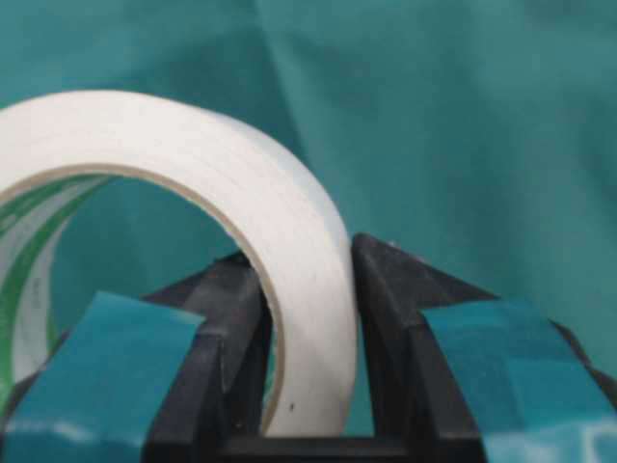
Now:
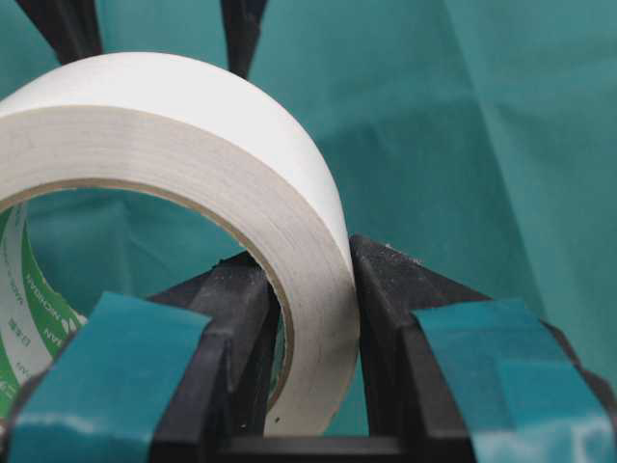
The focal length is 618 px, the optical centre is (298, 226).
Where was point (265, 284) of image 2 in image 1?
on the gripper
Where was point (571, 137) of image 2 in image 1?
[346, 55]
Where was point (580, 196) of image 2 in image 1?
[361, 126]
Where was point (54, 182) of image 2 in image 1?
moved
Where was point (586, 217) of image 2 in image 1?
[369, 151]
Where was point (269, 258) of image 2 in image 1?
moved
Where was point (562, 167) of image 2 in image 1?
[338, 93]
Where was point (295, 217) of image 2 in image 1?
moved
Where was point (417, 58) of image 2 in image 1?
out of view
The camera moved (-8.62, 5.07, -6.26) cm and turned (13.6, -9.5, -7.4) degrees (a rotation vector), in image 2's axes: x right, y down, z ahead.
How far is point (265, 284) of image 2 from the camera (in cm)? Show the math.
In image 1: it moves with the camera, so can't triangulate
Depth by eye ~ 11.4 cm
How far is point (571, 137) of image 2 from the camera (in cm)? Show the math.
In image 1: (346, 55)
Lens distortion: small
Without the rotation = (346, 55) rotated by (-13.6, 9.5, 7.4) degrees = (460, 217)
Shift in x = 460 - 571 = -111 px
Pixels from centre = 460 - 298 = 162 px
Depth = (focal length * move right - pixels from centre * move ahead) / shift = (618 * (-8.62) - 162 * (-6.26)) / (-111) = (-5327.16 - (-1014.12)) / (-111) = -4313.04 / (-111) = 38.9 cm
